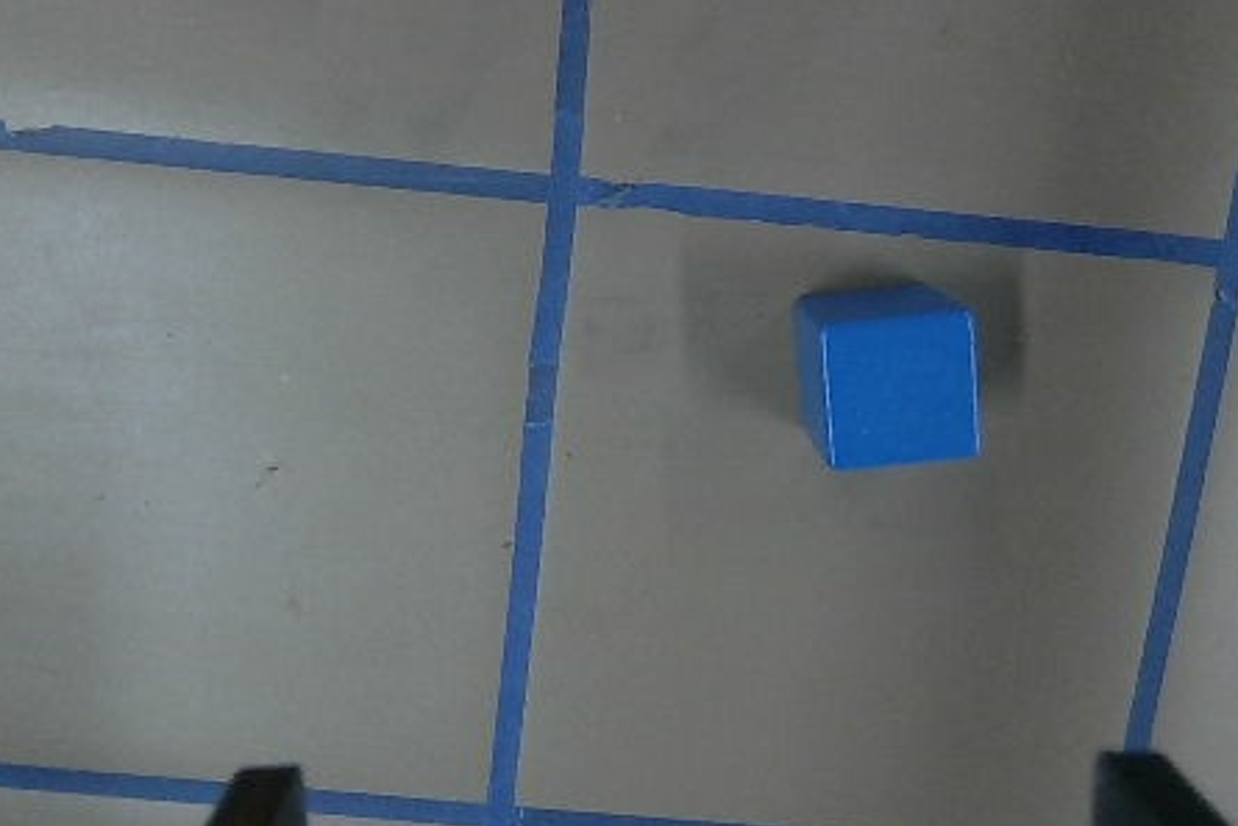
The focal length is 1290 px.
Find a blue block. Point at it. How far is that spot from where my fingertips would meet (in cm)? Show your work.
Where the fingertips would meet: at (690, 788), depth ≈ 16.0 cm
Blue block: at (888, 371), depth ≈ 40.6 cm
Ahead = object depth - fingertip depth = 40.6 - 16.0 = 24.6 cm
Right of the fingertips ≈ 8.0 cm
Down from the fingertips ≈ -4.2 cm
Total distance = √(ahead² + right² + down²) = √(24.6² + 8.0² + (-4.2)²) = 26.2 cm
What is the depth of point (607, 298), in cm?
45.0
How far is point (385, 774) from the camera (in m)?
0.483
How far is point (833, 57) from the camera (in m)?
0.437
